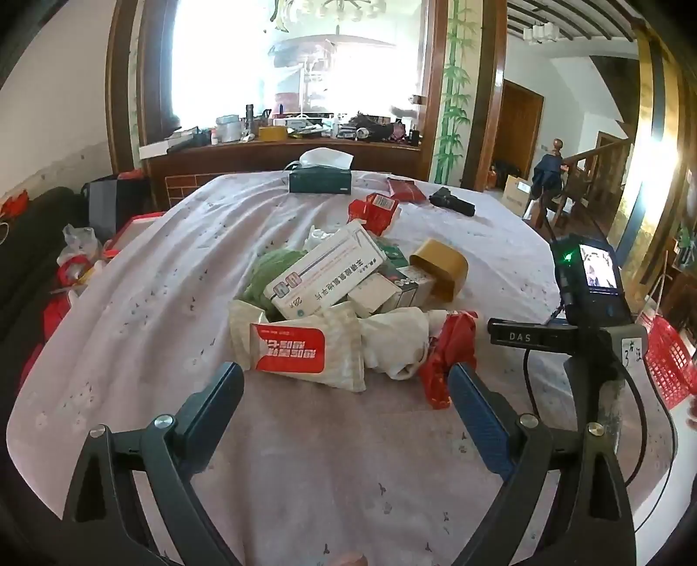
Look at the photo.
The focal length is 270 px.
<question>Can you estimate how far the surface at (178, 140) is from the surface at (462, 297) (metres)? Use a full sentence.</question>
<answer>A straight line from the surface at (462, 297) to the surface at (178, 140) would be 1.15 metres long.</answer>
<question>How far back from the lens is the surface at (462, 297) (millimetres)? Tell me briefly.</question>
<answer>The surface at (462, 297) sits 325 millimetres from the camera.</answer>
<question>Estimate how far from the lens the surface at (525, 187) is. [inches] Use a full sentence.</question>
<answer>In this image, the depth of the surface at (525, 187) is roughly 108 inches.</answer>
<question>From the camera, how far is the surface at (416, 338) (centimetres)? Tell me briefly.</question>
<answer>The surface at (416, 338) sits 21 centimetres from the camera.</answer>
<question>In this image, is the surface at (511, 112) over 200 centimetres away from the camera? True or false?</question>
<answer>True.</answer>
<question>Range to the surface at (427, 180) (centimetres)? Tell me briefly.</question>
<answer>The surface at (427, 180) is at a depth of 96 centimetres.</answer>
